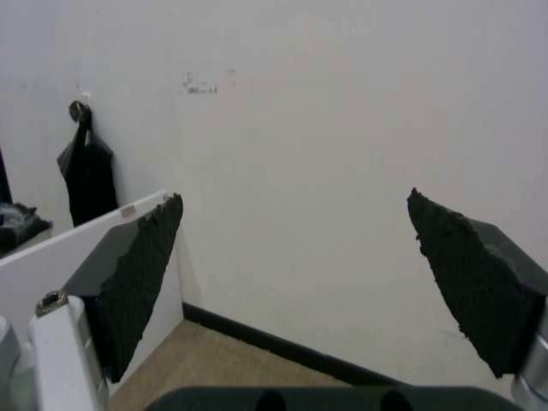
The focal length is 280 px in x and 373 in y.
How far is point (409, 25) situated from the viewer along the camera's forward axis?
23.12 inches

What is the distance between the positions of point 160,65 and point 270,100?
39.4 centimetres

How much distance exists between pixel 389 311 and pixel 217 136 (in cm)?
61.6

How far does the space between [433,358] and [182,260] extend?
0.82 meters

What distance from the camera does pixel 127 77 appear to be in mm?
951

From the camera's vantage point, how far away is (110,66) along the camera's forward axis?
3.191 ft

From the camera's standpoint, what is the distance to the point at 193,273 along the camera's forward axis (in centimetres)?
101.1

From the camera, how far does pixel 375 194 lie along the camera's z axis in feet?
2.27

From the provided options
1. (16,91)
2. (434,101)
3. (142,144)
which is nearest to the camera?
(434,101)

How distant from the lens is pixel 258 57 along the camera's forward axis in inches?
29.18

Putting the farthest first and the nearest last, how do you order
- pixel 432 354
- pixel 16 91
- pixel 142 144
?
1. pixel 16 91
2. pixel 142 144
3. pixel 432 354

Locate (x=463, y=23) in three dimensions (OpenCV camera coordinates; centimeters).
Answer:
(38.0, -27.3, 54.8)

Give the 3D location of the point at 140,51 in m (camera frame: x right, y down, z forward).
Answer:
(-0.435, -0.380, 0.904)

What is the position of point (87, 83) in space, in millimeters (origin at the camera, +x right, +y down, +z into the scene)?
(-703, -348, 1043)

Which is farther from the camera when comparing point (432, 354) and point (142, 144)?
point (142, 144)

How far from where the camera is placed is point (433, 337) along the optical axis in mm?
707

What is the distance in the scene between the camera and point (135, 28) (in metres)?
0.89

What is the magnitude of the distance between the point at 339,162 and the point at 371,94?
0.469ft

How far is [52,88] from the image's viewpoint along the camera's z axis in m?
1.14

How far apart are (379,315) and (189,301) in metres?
0.68

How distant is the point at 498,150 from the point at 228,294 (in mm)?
803

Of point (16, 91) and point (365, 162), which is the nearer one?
point (365, 162)

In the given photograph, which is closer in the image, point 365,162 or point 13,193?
point 365,162
